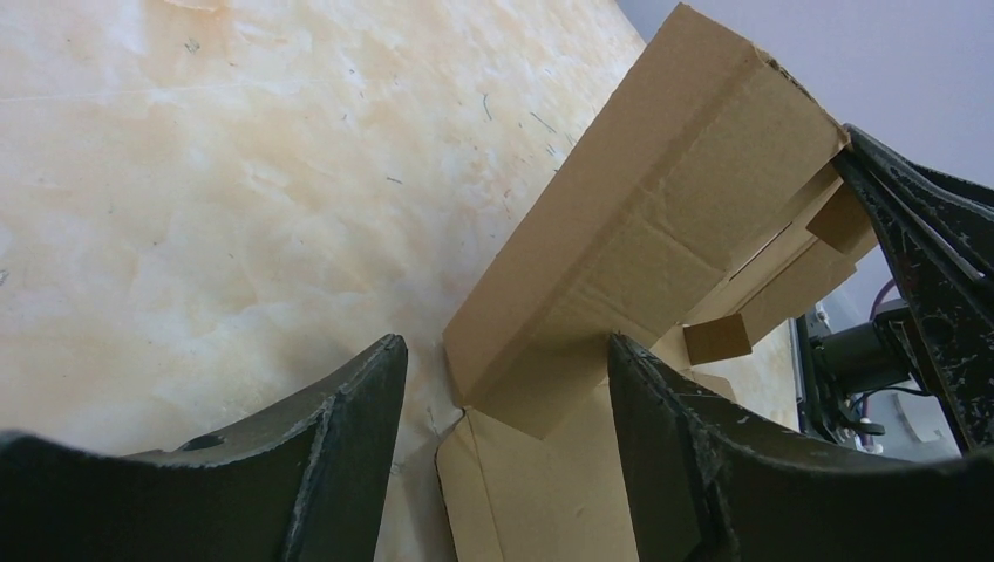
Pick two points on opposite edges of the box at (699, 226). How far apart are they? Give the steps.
True size ≈ 12.4 cm
Edges: (559, 423), (799, 87)
Apparent size = √((799 − 559)² + (423 − 87)²) = 413 px
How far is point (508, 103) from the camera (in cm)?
31.0
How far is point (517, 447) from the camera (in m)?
0.19
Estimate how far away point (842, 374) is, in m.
0.49
